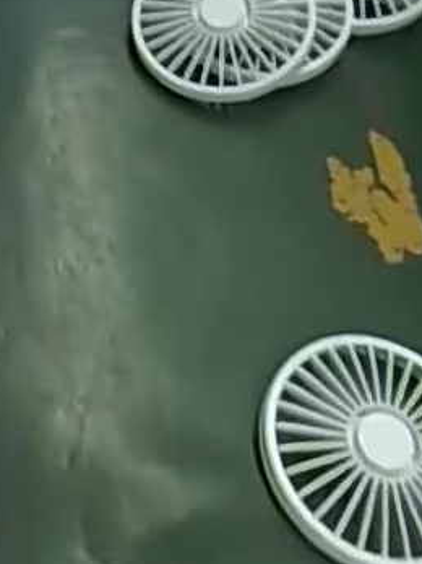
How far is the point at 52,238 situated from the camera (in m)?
0.394

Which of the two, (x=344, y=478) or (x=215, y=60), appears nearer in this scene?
(x=344, y=478)

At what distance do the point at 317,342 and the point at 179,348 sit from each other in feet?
0.180

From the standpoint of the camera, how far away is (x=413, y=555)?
1.159ft

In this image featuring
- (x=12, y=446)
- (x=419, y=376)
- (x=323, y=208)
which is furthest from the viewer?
(x=323, y=208)

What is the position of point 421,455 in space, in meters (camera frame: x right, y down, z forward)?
(0.077, 0.063, 0.371)

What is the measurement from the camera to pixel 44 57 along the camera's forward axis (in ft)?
1.462

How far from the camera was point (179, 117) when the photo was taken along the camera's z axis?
44.5 cm

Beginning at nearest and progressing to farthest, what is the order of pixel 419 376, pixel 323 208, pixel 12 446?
pixel 12 446 < pixel 419 376 < pixel 323 208

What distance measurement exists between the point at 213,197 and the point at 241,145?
0.111 ft

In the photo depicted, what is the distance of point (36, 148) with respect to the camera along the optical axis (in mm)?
419

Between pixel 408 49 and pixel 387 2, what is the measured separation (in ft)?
0.093

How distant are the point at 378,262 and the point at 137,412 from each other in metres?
0.133

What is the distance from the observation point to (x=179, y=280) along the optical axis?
40.2 cm

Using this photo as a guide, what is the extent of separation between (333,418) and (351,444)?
0.036ft

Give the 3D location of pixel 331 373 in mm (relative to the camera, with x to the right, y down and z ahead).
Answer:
(46, 35, 380)

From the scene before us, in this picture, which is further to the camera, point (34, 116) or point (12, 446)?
point (34, 116)

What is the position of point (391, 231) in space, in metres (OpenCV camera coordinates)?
(0.081, -0.024, 0.437)

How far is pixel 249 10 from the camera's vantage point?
45.0 cm

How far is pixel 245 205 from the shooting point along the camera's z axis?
1.416ft

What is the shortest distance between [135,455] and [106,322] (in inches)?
2.17

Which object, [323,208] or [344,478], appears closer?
[344,478]

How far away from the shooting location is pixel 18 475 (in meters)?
0.346
